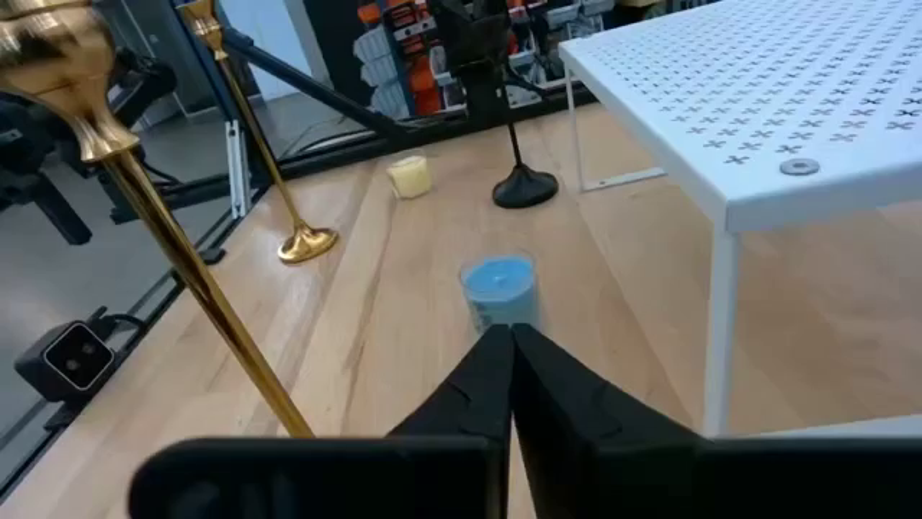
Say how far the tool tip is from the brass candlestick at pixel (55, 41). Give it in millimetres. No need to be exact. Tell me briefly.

Close to 142 mm.

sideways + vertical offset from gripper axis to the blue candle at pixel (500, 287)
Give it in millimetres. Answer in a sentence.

Move 14 mm to the right and 65 mm down.

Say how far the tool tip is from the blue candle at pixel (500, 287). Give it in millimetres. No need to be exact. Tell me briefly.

Close to 191 mm.

